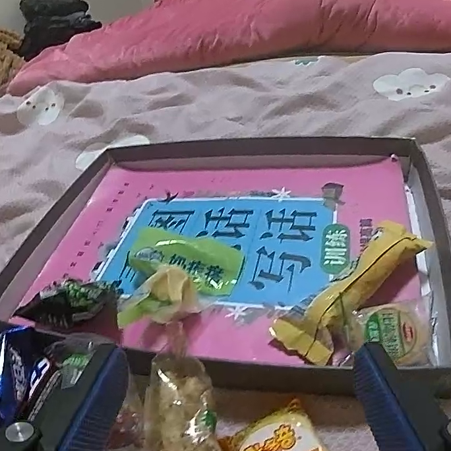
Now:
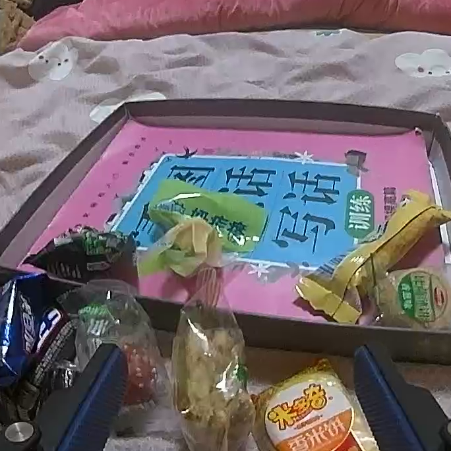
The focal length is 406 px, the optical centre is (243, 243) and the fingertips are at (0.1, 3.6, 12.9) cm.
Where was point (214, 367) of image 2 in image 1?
[183, 414]
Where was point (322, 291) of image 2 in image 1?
[294, 331]
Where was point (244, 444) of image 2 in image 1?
out of view
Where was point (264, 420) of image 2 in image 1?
out of view
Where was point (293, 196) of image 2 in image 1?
[269, 236]
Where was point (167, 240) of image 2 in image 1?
[144, 290]
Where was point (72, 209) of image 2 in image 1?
[59, 260]
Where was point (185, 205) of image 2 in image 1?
[163, 252]
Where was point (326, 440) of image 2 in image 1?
out of view
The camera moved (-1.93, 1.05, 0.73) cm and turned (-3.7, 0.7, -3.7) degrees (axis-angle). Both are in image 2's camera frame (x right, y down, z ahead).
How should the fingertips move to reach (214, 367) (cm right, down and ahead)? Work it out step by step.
Same point in image 1: (183, 414)
Lens distortion: too large to triangulate
Estimated depth: about 15.0 cm
Right of the camera: about -1.1 cm
Down from the camera: about 4.8 cm
From the fingertips = (right, down, depth) - fingertips = (-1.1, 4.8, 15.0) - (0.1, 3.6, 12.9) = (-1.2, 1.2, 2.1) cm
Between the fingers? no
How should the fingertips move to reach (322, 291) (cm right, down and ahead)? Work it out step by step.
Same point in image 1: (294, 331)
Lens distortion: small
With the camera's turn undone = (294, 331) rotated by (3.7, -0.7, 3.7) degrees = (284, 307)
Shift in x = 284 - 322 = -38 px
Pixels from centre = 284 - 243 = 41 px
Depth = (focal length * move right - pixels from centre * move ahead) / shift = (406 * (-1.93) - 41 * 0.73) / (-38) = (-783.58 - 29.93) / (-38) = -813.51 / (-38) = 21.4 cm
Right of the camera = (x - centre x) * depth / focal length = (322 - 243) * 21.4 / 406 = 4.2 cm
Down from the camera = (y - centre y) * depth / focal length = (291 - 243) * 21.4 / 406 = 2.5 cm
From the fingertips = (right, down, depth) - fingertips = (4.2, 2.5, 21.4) - (0.1, 3.6, 12.9) = (4.1, -1.1, 8.5) cm
Between the fingers? no
